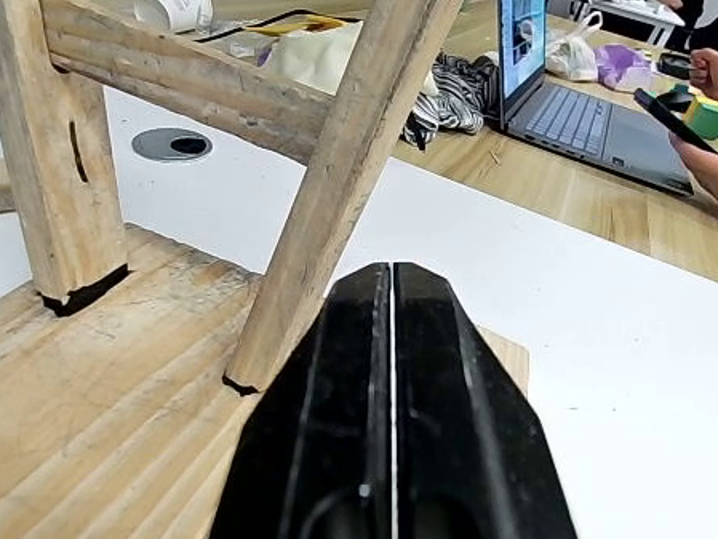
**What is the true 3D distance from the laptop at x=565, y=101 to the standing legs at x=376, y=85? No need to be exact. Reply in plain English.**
It's about 78 centimetres.

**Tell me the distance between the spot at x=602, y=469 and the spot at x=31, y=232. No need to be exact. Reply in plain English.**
That's roughly 28 centimetres.

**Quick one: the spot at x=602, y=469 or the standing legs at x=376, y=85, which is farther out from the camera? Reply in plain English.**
That's the spot at x=602, y=469.

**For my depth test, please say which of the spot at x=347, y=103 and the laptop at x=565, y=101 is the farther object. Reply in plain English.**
The laptop at x=565, y=101, it's more distant.

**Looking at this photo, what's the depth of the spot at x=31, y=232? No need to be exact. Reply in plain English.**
It's 20 centimetres away.

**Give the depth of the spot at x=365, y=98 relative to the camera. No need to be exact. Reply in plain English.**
Maybe 13 centimetres.

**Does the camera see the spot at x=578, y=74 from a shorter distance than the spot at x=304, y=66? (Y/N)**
N

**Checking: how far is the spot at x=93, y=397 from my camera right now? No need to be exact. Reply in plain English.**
Around 19 centimetres.

